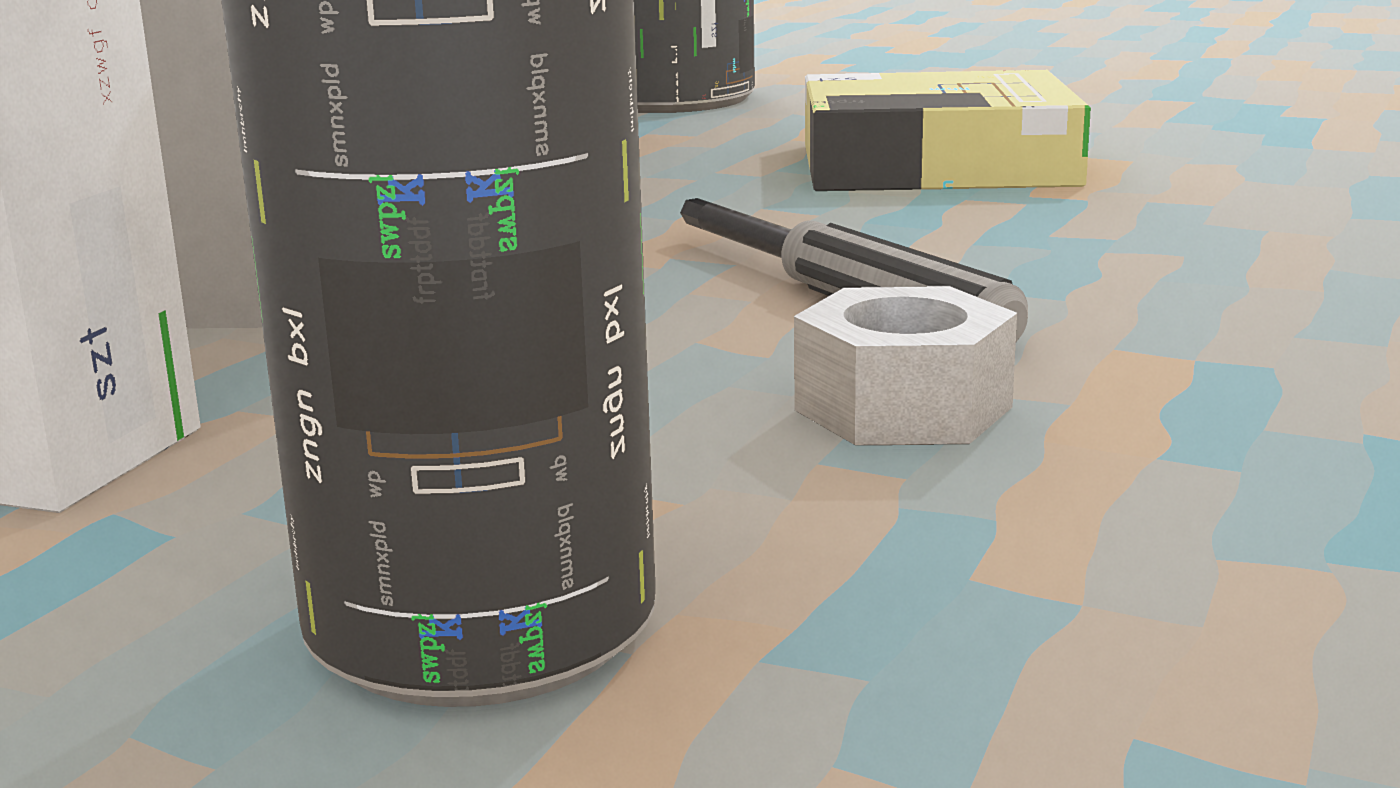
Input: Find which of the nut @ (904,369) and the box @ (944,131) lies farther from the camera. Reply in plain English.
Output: Farther: the box
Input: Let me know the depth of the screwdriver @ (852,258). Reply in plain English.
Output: Close to 38.2cm.
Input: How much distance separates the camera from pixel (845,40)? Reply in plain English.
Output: Estimated at 83.0cm.
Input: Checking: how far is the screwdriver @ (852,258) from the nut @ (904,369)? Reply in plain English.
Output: The distance is about 8.6cm.
